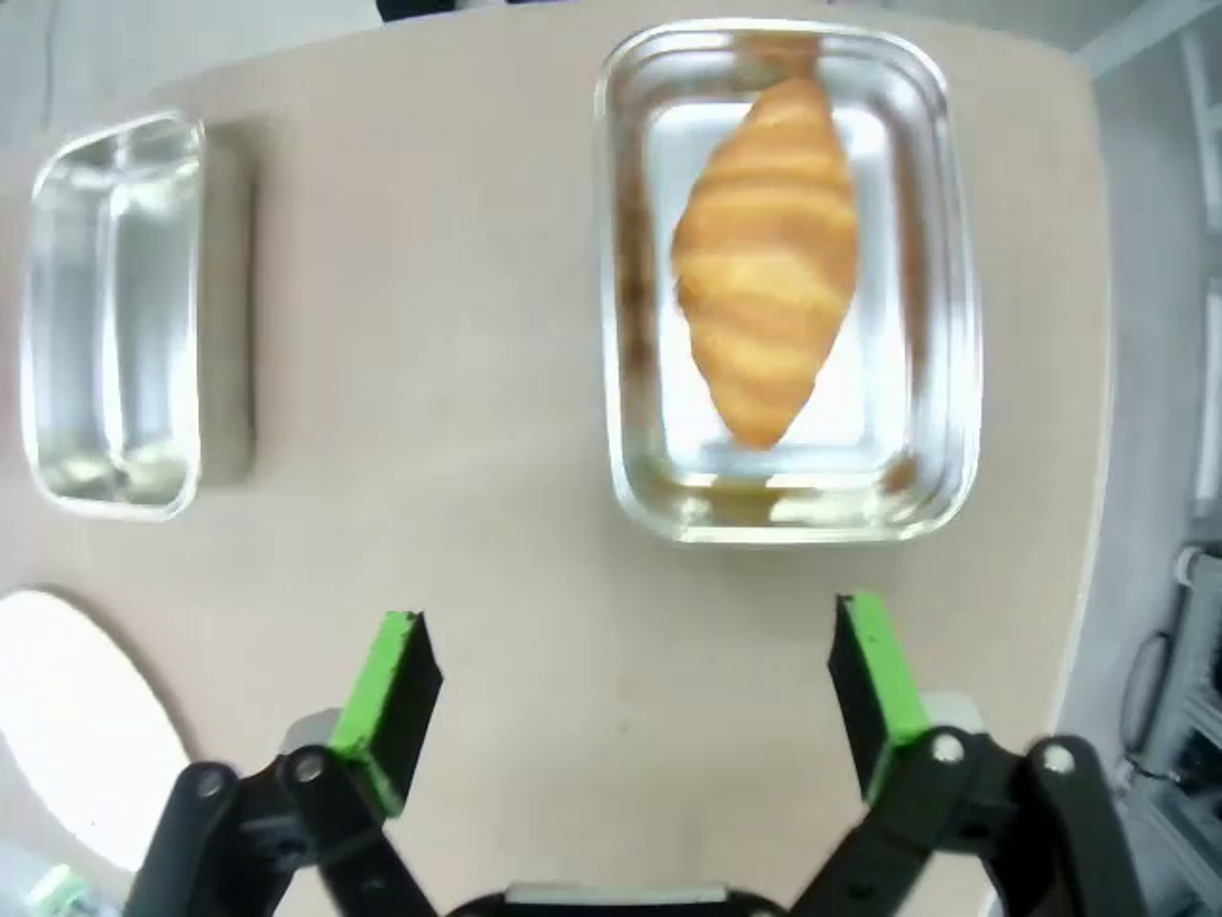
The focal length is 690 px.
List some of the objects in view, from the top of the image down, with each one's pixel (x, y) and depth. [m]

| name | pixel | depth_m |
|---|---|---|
| golden brown croissant | [764, 245] | 0.216 |
| rectangular metal tray | [134, 341] | 0.304 |
| rectangular metal tray | [884, 447] | 0.275 |

